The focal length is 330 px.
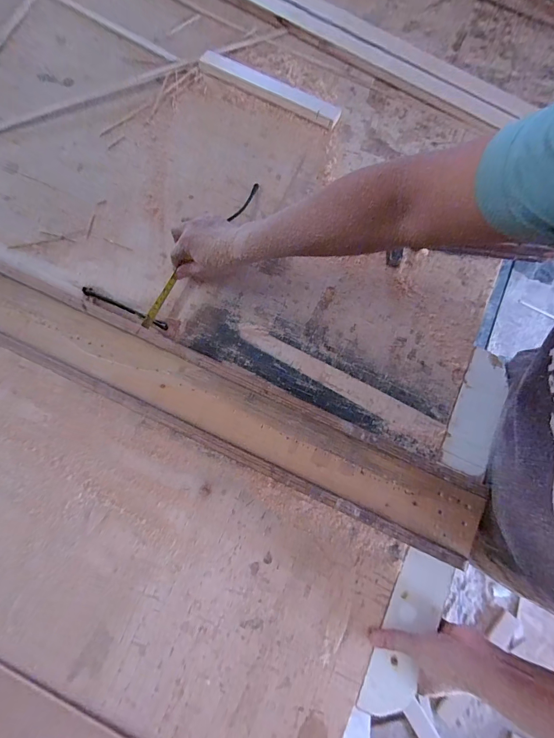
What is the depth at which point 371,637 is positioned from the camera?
0.484 meters

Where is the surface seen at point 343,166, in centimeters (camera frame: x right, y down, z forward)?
(12.5, -38.1, 60.9)

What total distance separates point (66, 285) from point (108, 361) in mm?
170

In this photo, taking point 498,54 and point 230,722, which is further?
point 498,54

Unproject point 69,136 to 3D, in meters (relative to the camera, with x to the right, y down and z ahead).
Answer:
(-0.396, -0.444, 0.602)

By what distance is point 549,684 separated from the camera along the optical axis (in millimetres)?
369

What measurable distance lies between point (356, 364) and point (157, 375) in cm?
32.6

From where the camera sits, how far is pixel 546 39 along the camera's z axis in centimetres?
64.0

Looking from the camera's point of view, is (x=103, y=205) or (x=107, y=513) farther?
(x=103, y=205)

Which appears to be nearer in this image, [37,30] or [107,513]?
[107,513]

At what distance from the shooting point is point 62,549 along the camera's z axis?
1.630 ft

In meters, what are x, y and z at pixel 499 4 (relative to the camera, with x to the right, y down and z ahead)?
(0.436, -0.716, 0.636)

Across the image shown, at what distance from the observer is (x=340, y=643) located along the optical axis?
19.21 inches

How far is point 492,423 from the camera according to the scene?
52.9 centimetres

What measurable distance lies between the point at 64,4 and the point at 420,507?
1150 millimetres

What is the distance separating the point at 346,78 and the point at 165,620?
3.236 feet

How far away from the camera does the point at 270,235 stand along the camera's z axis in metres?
0.427

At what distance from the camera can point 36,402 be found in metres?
0.529

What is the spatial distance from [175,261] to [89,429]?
12.06 inches

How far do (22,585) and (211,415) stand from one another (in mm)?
371

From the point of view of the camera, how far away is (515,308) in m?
1.420
